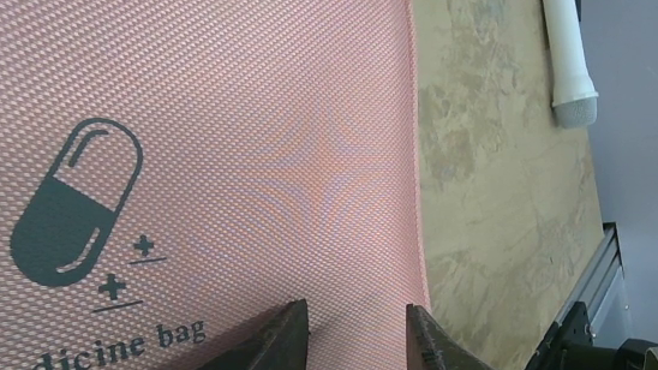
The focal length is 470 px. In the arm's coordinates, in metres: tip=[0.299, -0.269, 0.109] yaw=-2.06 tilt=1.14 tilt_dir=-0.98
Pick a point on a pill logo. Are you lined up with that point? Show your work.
Pill logo: pixel (64, 227)
Spot straight below the gripper: (343, 313)
Error right in the picture ≈ -0.079 m
Error up in the picture ≈ 0.021 m
Picture right, in the arm's axes = (cos(yaw), sin(yaw)) = (cos(-2.06), sin(-2.06)) = (-0.470, -0.883)
Picture up, in the arm's axes = (-sin(yaw), cos(yaw)) = (0.883, -0.470)
Move = error right × picture right + error up × picture up = -0.079 × (-0.470, -0.883) + 0.021 × (0.883, -0.470) = (0.056, 0.060) m
Goal = tip + move = (0.299, -0.269) + (0.056, 0.060) = (0.355, -0.209) m
Length of the move = √(0.056² + 0.060²) = 0.082 m
Lined up (within 0.02 m)? 0.082 ≥ 0.02, so no
